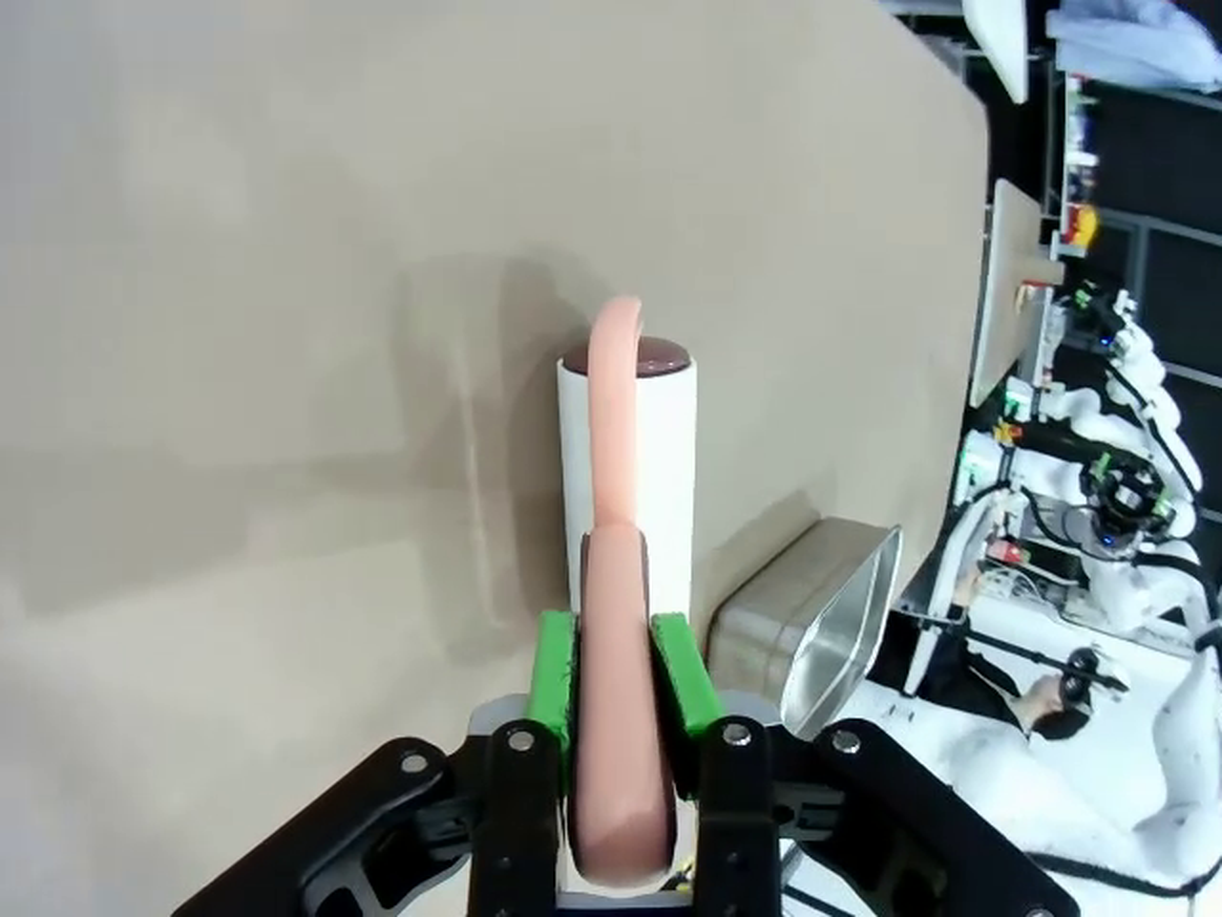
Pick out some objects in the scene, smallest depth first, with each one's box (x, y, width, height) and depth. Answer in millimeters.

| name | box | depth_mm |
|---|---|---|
| white cylindrical container | [558, 338, 139, 277] | 206 |
| metal rectangular container | [708, 518, 193, 221] | 334 |

